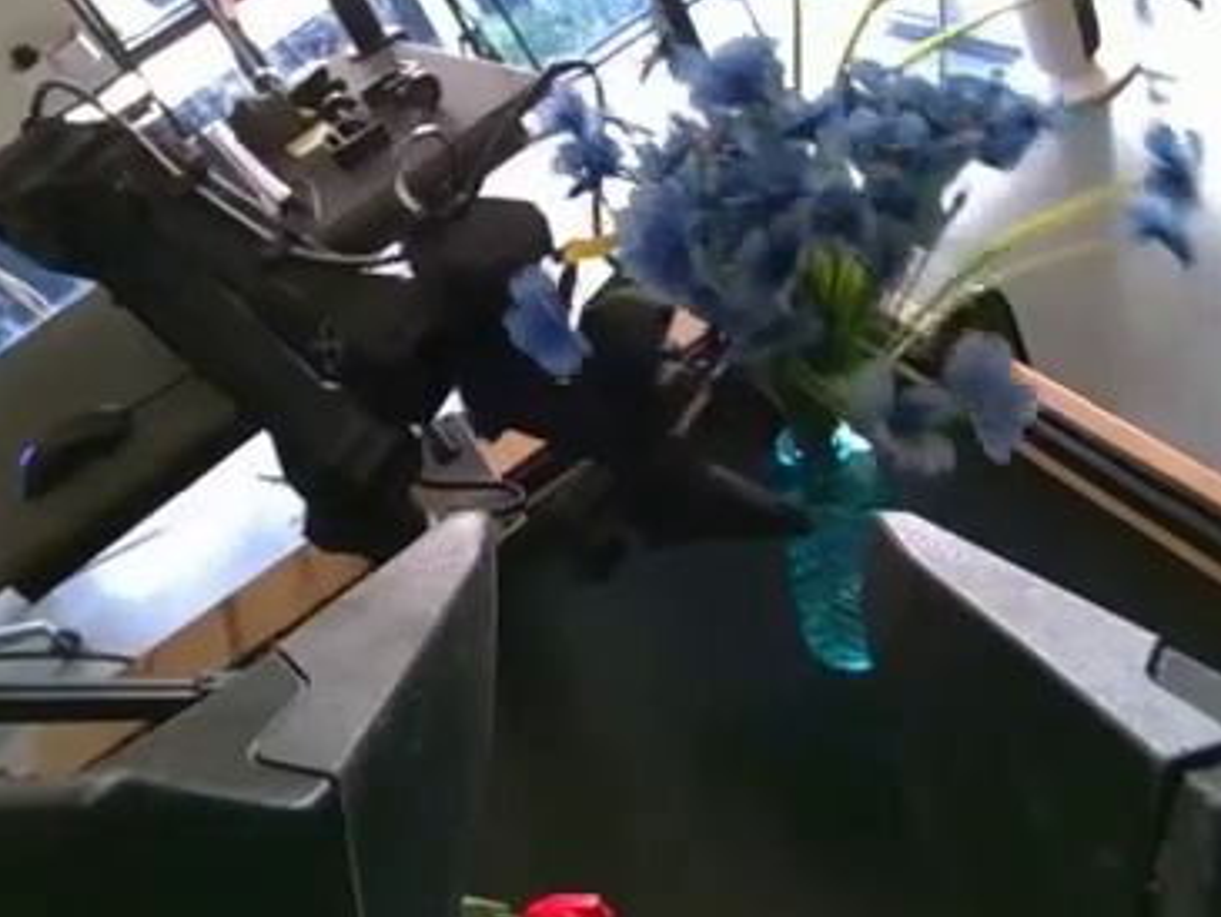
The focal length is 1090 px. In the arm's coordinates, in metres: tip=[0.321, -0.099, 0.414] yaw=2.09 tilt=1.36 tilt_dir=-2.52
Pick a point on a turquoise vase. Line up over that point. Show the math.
Turquoise vase: at (831, 476)
Going straight down, the gripper lands: below the image
Offset right in the image ~ -0.020 m
Offset up in the image ~ 0.311 m
Image right, in the arm's axes = (cos(yaw), sin(yaw)) = (cos(2.09), sin(2.09)) = (-0.496, 0.868)
Image up, in the arm's axes = (-sin(yaw), cos(yaw)) = (-0.868, -0.496)
Move = offset right * image right + offset up * image up = -0.020 * (-0.496, 0.868) + 0.311 * (-0.868, -0.496) = (-0.260, -0.172) m
Target = tip + move = (0.321, -0.099) + (-0.260, -0.172) = (0.061, -0.271) m
Distance to move = sqrt((-0.260)**2 + (-0.172)**2) = 0.312 m
Lined up before moving (within 0.02 m)? 0.312 >= 0.02, so no
